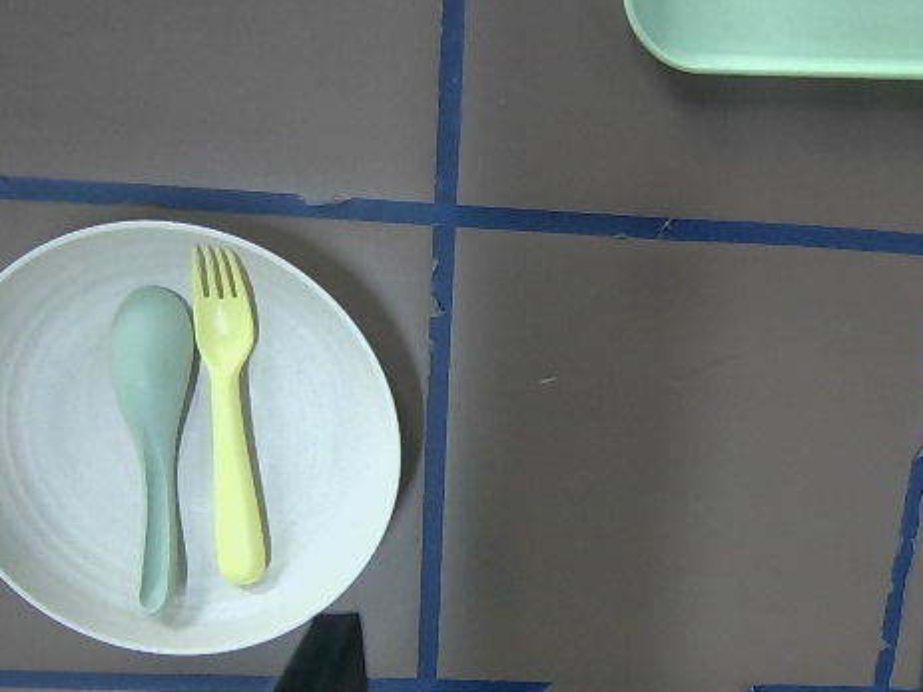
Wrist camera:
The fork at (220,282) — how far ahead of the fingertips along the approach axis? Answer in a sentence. To be level with the fork, the gripper must still advance 25.7cm.
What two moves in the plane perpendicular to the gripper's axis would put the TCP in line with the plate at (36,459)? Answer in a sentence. The alignment correction needed for the plate at (36,459) in the tool frame is 26.3cm left and 3.9cm down.
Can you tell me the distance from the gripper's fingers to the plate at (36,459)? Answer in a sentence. Distance from the claw tips to the plate at (36,459) is estimated at 37.0cm.
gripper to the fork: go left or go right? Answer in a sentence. With the gripper as reference, the fork sits to the left.
